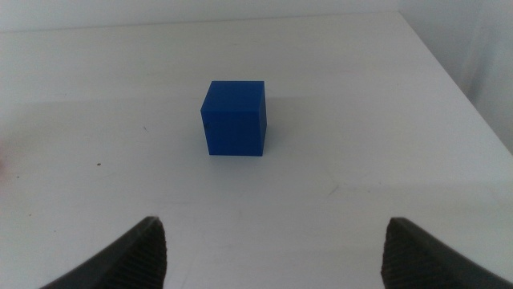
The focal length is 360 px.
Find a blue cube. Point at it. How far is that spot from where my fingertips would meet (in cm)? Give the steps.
Where the fingertips would meet: at (273, 244), depth: about 11.9 cm
Blue cube: at (233, 118), depth: about 31.1 cm
Ahead = object depth - fingertip depth = 31.1 - 11.9 = 19.2 cm
Right of the fingertips: about -2.2 cm
Down from the fingertips: about -5.6 cm
Straight-line distance = sqrt(ahead^2 + right^2 + down^2) = sqrt(19.2^2 + (-2.2)^2 + (-5.6)^2) = 20.1 cm
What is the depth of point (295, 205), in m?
0.286
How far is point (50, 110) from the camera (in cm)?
42.4
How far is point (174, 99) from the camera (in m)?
0.425
